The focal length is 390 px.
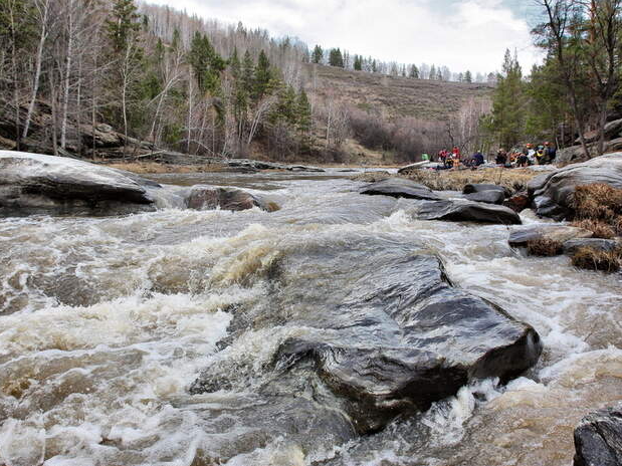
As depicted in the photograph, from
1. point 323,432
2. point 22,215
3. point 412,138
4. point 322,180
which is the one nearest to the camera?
point 323,432

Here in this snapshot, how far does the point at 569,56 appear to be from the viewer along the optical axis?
20.3 metres

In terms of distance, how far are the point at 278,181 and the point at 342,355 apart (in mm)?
19674

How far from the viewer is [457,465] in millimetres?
2472

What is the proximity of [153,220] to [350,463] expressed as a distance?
7692 millimetres

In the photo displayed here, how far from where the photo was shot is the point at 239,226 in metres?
8.19

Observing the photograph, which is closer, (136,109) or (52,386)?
(52,386)

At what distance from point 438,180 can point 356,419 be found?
56.8 feet

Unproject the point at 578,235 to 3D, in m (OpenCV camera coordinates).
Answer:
(5.05, 0.05, 7.39)

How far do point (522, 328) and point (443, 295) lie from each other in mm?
820

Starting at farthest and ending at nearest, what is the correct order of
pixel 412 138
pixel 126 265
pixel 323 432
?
pixel 412 138 > pixel 126 265 > pixel 323 432

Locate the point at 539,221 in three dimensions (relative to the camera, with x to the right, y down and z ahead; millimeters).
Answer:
(6067, -307, 10414)

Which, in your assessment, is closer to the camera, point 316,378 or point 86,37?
point 316,378

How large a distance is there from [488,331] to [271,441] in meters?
2.09

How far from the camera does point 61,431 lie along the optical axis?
2.76 metres

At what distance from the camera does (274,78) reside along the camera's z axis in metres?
55.4

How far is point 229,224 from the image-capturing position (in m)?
8.43

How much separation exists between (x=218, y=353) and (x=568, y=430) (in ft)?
9.57

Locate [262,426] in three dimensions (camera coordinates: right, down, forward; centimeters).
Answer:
(-35, 139, 283)

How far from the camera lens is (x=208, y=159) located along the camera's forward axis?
35.6m

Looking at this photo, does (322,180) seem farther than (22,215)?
Yes

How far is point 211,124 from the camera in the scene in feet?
146

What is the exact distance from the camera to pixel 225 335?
13.8ft
